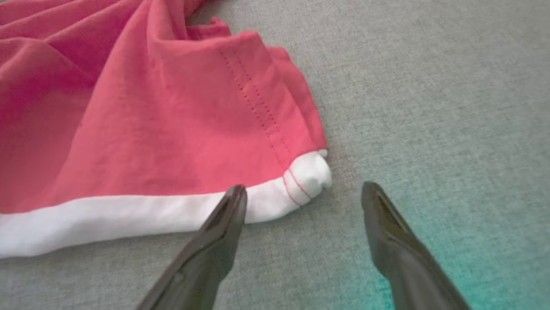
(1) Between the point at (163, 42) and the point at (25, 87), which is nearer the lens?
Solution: The point at (163, 42)
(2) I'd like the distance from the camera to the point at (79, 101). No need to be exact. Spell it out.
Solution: One hundred seventy-three millimetres
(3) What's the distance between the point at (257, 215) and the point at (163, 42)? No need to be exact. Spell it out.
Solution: Eighty-seven millimetres
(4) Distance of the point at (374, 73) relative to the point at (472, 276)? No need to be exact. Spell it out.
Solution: One hundred millimetres
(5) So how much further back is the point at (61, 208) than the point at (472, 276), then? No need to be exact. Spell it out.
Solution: Thirty-two millimetres
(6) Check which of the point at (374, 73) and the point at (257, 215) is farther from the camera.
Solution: The point at (374, 73)
